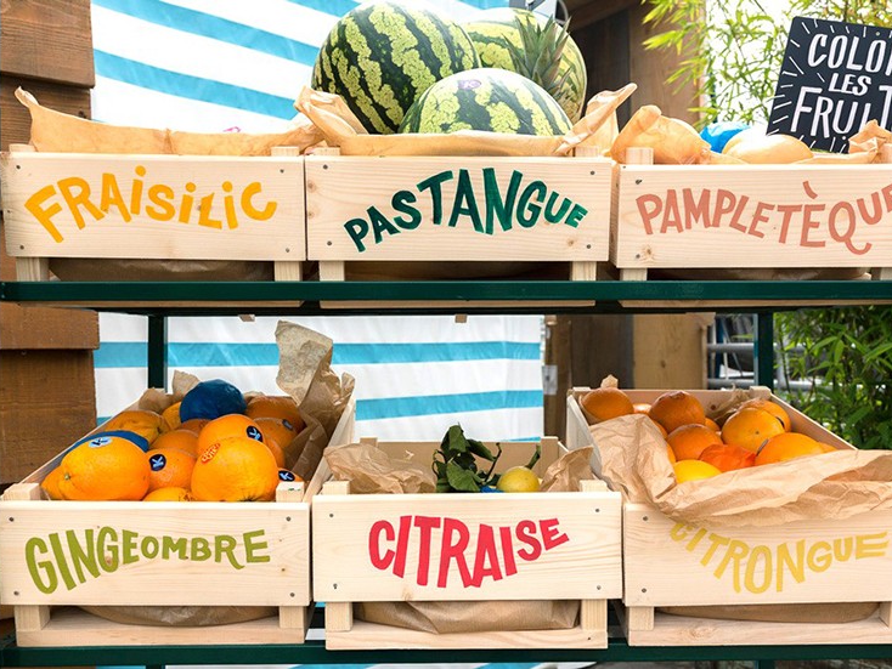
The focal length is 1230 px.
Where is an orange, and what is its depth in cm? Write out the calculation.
Pixel: (105, 470)
Edge pixels: (62, 472), (148, 468)
Size in the image = sqrt((148 - 62)**2 + (472 - 468)**2) = 86 px
True size ~ 8.7 cm
Distance = focal length * true size / size in the image = 1230 * 8.7 / 86 = 124.4 cm
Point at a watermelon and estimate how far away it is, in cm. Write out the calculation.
Pixel: (486, 106)
Edge pixels: (412, 105), (560, 107)
Size in the image = sqrt((560 - 412)**2 + (107 - 105)**2) = 148 px
True size ~ 15.7 cm
Distance = focal length * true size / size in the image = 1230 * 15.7 / 148 = 130.5 cm
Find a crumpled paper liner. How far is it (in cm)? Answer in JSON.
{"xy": [757, 485], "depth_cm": 120.9}
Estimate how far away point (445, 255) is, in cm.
123.9
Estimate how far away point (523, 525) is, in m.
1.216
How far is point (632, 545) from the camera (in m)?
1.220
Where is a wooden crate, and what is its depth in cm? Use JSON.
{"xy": [768, 563], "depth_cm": 122.7}
